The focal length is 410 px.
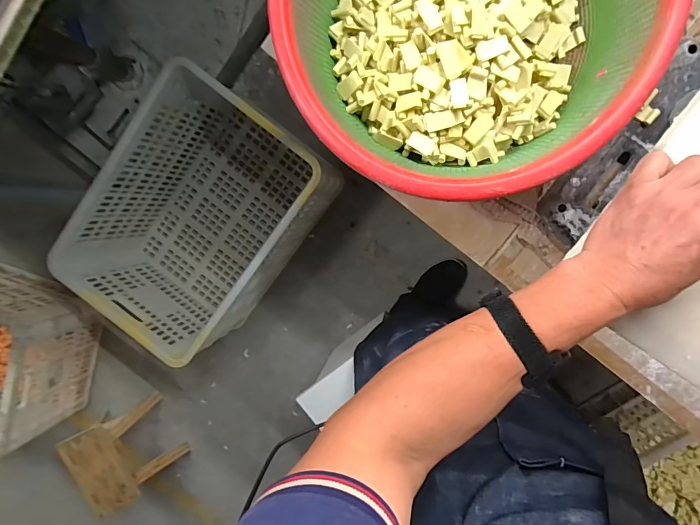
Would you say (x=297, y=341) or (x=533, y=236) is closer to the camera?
(x=533, y=236)

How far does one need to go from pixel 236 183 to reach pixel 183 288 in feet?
1.166

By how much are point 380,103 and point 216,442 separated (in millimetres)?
1302

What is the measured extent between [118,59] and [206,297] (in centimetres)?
67.9

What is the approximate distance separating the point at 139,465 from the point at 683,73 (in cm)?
155.2

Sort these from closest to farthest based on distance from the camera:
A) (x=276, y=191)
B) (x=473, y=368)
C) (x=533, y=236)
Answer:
(x=473, y=368)
(x=533, y=236)
(x=276, y=191)

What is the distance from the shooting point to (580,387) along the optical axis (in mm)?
1238

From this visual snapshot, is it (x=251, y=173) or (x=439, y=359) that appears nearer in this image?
(x=439, y=359)

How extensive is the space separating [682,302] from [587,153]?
6.91 inches

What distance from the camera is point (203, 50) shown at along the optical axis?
3.976ft

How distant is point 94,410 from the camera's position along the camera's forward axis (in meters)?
1.514

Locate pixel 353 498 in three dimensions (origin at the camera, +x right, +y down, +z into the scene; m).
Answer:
(0.003, 0.132, 0.230)

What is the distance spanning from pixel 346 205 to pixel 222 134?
41.8cm

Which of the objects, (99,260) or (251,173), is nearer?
(99,260)

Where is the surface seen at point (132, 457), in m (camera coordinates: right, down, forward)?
(-0.633, 0.571, 1.250)

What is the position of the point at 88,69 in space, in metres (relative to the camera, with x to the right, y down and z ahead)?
(-0.654, -0.487, 1.084)

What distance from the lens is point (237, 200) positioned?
4.084ft

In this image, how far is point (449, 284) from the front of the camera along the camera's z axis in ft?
3.795

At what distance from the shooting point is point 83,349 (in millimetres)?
1332

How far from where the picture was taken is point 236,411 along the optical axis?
4.526 feet

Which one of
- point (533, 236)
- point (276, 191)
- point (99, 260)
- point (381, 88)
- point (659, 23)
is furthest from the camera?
point (276, 191)

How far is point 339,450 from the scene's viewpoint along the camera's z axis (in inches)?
10.48

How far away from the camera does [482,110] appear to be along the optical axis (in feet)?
1.660
